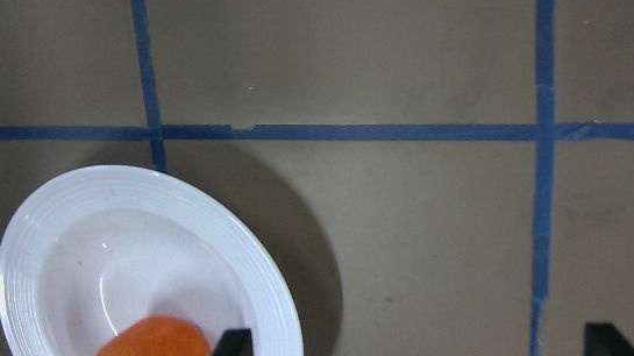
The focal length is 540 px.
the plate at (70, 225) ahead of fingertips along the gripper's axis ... 19 cm.
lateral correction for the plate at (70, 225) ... Left.
